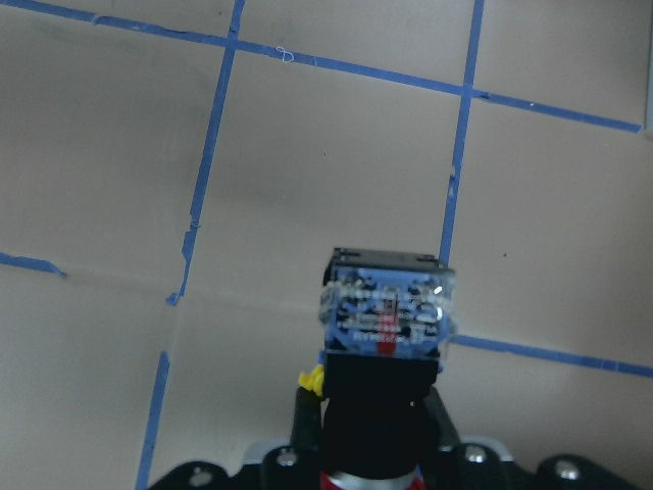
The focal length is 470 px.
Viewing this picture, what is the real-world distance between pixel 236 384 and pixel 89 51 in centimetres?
34.7

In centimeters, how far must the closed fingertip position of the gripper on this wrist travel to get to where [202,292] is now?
30.5

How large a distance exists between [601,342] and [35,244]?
21.26 inches

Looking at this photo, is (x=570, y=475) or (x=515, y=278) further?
(x=515, y=278)

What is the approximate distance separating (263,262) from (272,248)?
0.016 meters

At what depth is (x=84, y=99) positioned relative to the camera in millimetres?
449

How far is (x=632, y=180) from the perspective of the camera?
0.479 meters

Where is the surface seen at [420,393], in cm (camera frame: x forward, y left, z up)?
(13.2, -2.6, -4.1)

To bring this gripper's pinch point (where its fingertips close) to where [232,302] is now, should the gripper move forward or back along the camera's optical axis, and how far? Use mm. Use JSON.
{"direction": "forward", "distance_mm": 276}

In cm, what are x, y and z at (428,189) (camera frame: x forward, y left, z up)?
(46.3, -9.7, 5.6)

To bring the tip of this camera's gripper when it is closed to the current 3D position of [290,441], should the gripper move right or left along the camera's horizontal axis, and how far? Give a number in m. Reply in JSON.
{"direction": "left", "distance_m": 0.023}

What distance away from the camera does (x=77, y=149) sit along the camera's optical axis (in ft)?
1.453

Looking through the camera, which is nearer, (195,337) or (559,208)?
(195,337)

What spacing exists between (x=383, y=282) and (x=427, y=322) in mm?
16

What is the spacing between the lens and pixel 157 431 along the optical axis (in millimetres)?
419

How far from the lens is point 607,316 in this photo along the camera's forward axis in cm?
46.0

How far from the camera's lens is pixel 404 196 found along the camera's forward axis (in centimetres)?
46.1

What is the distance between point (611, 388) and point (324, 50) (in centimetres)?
43.2

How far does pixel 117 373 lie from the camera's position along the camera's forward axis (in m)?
0.422

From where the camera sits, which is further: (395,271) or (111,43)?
(111,43)

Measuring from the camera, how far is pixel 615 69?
493 mm

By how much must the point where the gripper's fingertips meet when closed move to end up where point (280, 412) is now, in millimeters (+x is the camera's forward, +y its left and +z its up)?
(268, 57, -93)

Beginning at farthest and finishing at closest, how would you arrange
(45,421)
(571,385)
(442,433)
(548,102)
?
(548,102) → (571,385) → (45,421) → (442,433)

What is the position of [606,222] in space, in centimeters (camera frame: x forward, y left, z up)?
(47.2, -27.7, 2.5)

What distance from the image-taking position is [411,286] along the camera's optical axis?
0.126m

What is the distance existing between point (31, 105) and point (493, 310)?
48.0 centimetres

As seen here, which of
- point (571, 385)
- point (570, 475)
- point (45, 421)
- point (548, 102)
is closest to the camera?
point (570, 475)
